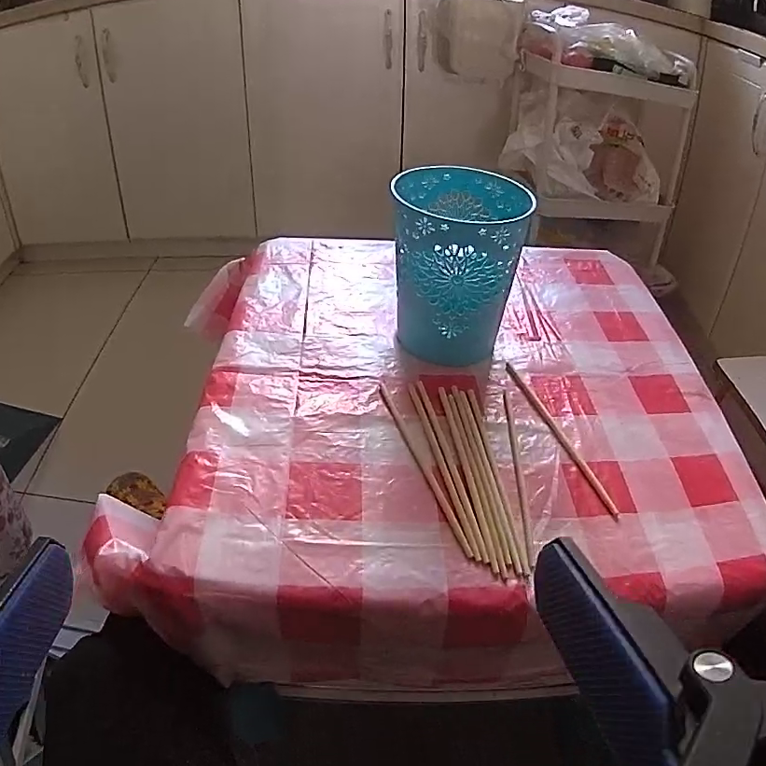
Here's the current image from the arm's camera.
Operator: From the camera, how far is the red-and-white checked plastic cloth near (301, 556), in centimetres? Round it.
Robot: Roughly 38 centimetres from the viewpoint.
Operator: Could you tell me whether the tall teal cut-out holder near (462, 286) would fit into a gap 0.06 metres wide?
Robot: no
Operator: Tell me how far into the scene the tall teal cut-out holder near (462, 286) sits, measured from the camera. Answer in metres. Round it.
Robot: 0.47 metres from the camera.
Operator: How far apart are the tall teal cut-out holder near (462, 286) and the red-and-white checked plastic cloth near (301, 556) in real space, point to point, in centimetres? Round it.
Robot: I'd say 26 centimetres.
